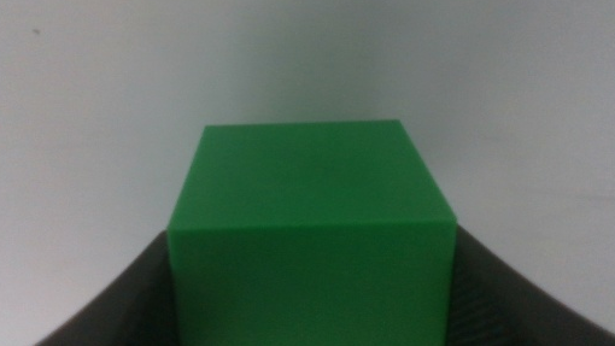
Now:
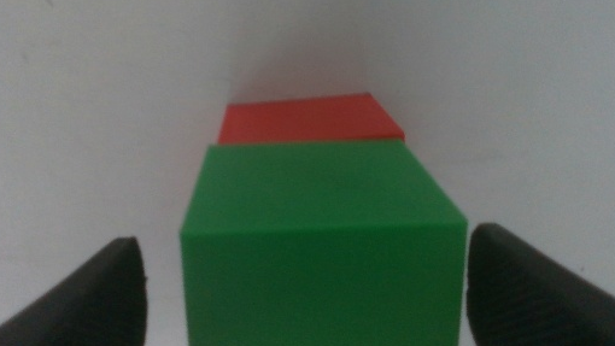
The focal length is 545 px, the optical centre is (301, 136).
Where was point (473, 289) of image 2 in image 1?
on the gripper
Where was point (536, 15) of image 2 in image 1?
out of view
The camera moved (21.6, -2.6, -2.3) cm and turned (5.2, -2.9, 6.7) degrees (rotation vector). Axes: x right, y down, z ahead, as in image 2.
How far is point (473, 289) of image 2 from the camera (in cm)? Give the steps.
Same point in image 1: it moves with the camera, so can't triangulate
Depth ≈ 11.7 cm
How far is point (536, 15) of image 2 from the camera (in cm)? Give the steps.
Same point in image 1: out of view, so can't triangulate
Depth ≈ 17.7 cm
